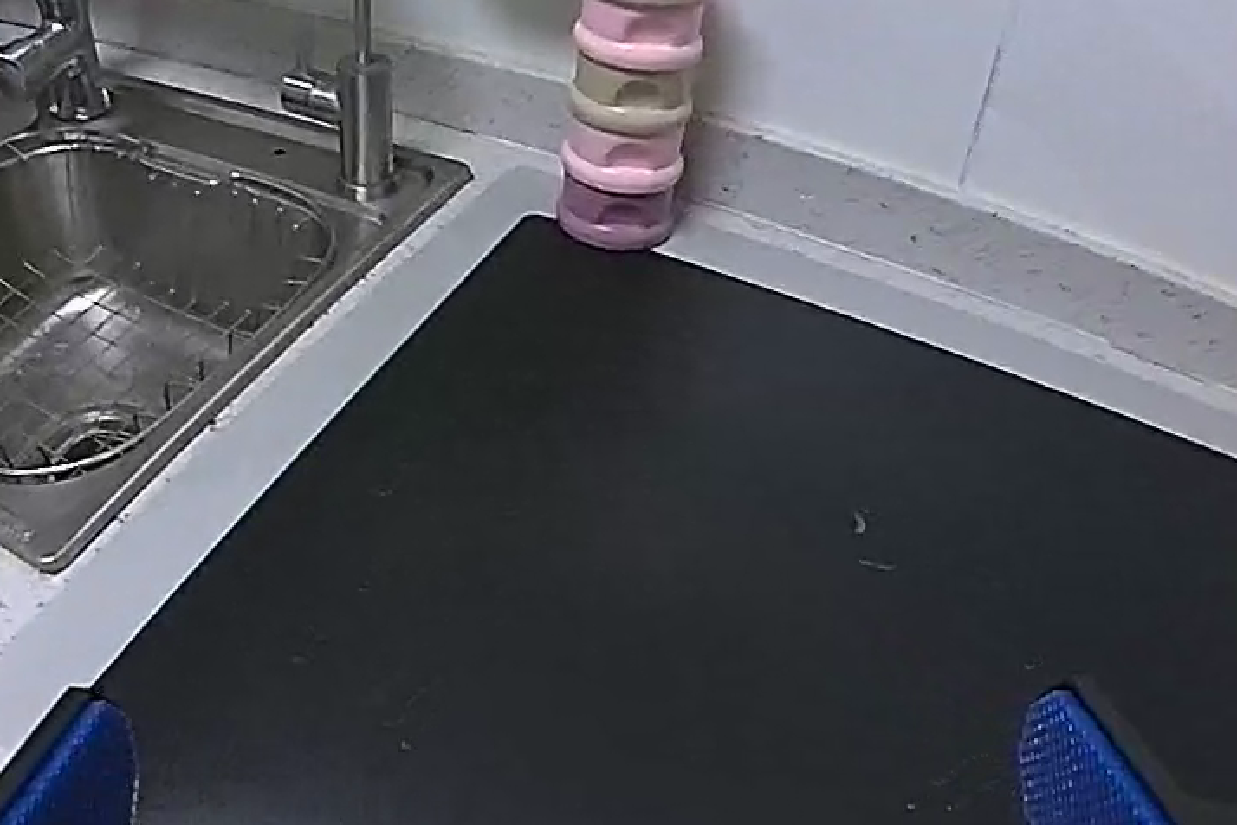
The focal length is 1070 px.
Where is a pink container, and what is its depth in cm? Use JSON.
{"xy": [603, 217], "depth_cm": 64.4}
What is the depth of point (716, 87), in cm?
66.5
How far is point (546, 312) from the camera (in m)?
0.603
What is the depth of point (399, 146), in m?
0.745
